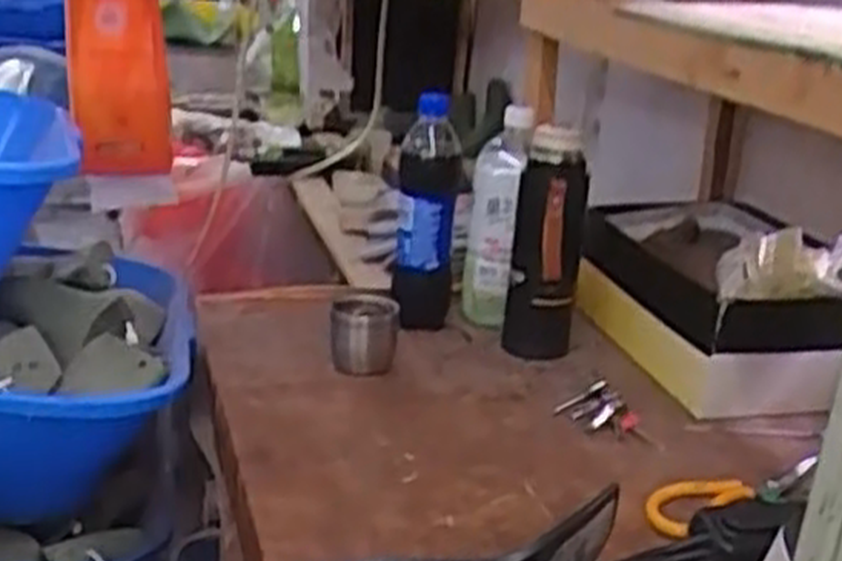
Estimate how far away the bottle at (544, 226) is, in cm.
106.2
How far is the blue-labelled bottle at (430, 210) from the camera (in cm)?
111.3
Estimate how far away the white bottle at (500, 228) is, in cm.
114.1
